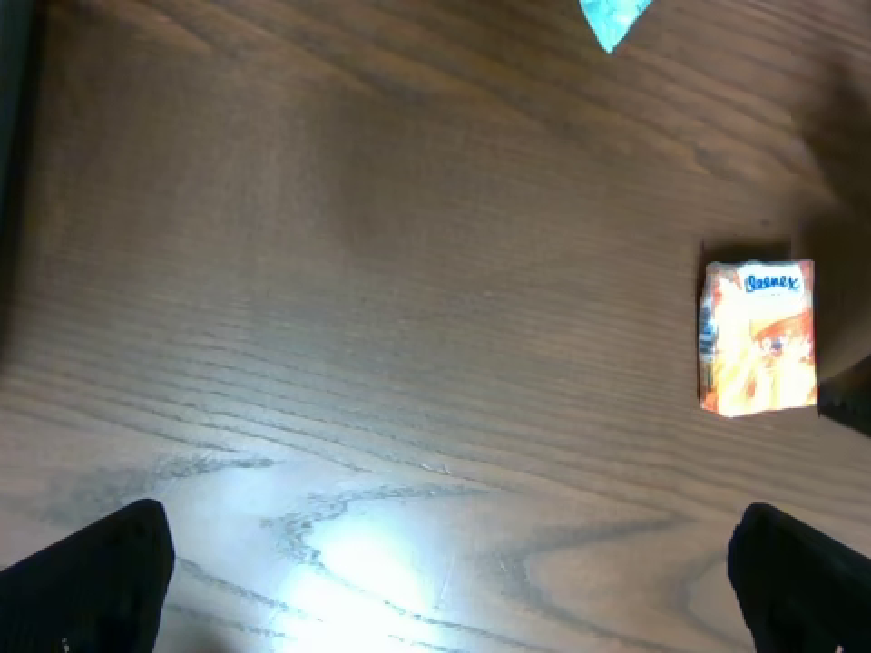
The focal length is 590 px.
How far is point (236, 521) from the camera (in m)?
0.28
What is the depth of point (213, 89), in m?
0.27
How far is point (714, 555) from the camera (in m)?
0.33
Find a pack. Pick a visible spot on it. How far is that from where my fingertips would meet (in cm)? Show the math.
Where the fingertips would meet: at (440, 536), depth ≈ 9.5 cm
Pack: at (755, 336), depth ≈ 29.5 cm
Ahead = object depth − fingertip depth = 29.5 − 9.5 = 20.0 cm
Right of the fingertips ≈ 15.6 cm
Down from the fingertips ≈ -2.9 cm
Straight-line distance = √(ahead² + right² + down²) = √(20.0² + 15.6² + (-2.9)²) = 25.5 cm
